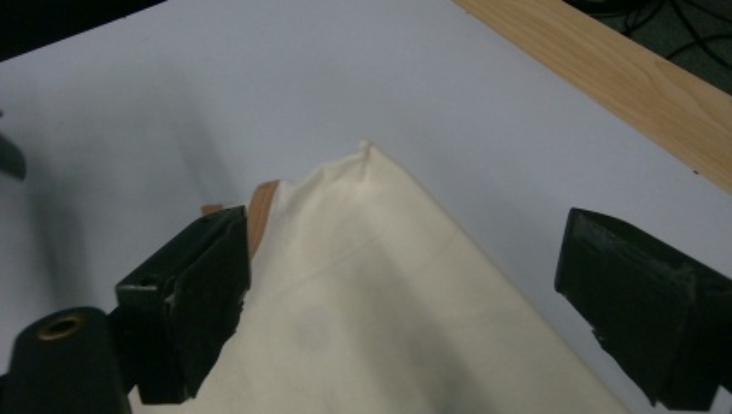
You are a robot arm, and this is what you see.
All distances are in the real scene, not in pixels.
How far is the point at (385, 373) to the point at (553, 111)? 19.3 centimetres
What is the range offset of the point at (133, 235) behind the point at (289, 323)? 3.7 centimetres
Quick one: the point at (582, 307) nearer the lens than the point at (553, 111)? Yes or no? yes
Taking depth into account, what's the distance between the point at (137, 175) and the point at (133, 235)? 4.8 centimetres
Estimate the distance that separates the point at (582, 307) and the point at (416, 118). 18.8 centimetres
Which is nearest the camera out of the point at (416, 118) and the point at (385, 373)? the point at (385, 373)
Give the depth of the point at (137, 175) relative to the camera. 24.9 centimetres
